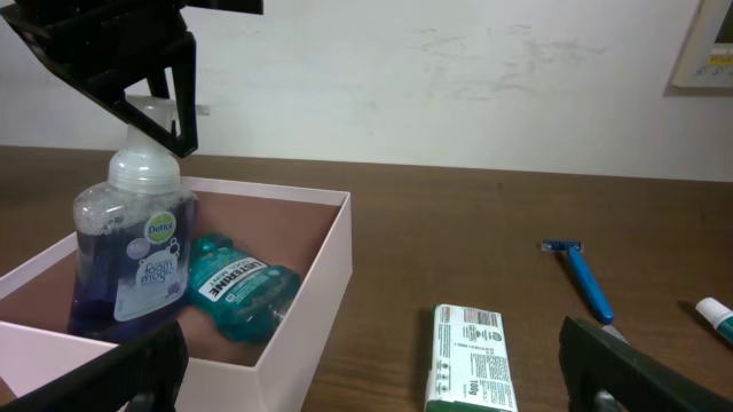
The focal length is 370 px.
Centering the tool tip on the blue Listerine mouthwash bottle at pixel (243, 290) calls for a sideways translation of 9.9 cm left.
The forward distance from the fingertips along the approach axis to the blue Listerine mouthwash bottle at pixel (243, 290) is 17.5 cm.
